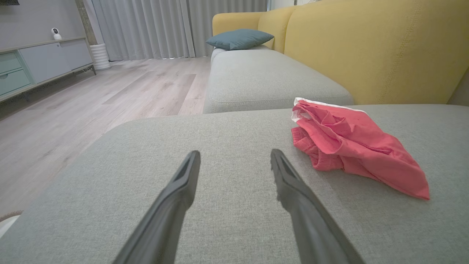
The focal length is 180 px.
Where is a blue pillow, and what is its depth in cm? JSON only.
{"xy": [239, 38], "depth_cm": 155.3}
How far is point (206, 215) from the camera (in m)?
0.211
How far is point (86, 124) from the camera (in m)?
1.243
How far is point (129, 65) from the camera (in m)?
2.954
